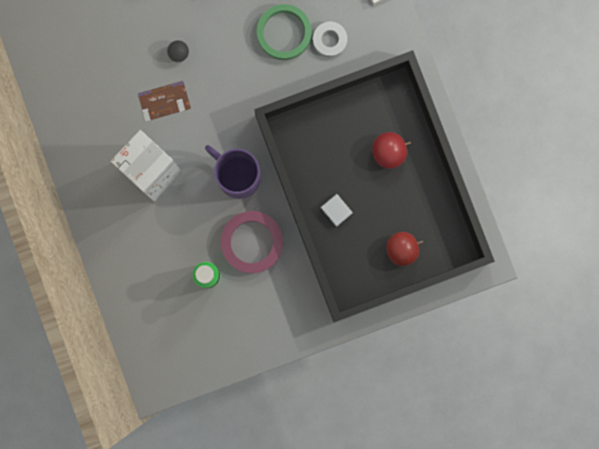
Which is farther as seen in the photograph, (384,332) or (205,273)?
(384,332)

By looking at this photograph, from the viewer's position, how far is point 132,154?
93.10 inches

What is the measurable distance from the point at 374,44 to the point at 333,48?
79 millimetres

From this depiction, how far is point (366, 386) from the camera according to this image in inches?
129.52

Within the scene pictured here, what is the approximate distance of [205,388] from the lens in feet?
8.36

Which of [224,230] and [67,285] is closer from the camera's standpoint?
[67,285]

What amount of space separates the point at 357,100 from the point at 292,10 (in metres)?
0.20

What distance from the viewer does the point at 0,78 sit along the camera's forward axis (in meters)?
2.39

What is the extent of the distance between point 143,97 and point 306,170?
32.3 centimetres

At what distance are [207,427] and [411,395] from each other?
1.563 ft

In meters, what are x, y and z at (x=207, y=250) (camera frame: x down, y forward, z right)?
(0.046, 2.563, -0.166)

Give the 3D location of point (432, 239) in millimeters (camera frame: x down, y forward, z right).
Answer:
(28, 2564, 240)

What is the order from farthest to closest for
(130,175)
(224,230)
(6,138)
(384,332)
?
1. (384,332)
2. (224,230)
3. (130,175)
4. (6,138)

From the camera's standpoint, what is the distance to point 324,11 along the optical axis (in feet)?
8.51

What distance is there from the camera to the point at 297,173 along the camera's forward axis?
8.432 feet

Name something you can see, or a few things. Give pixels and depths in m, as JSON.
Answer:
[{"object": "card", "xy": [164, 101], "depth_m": 2.579}, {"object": "box", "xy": [147, 166], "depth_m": 2.364}]

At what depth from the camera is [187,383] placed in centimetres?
254.7

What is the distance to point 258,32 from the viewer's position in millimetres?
2565
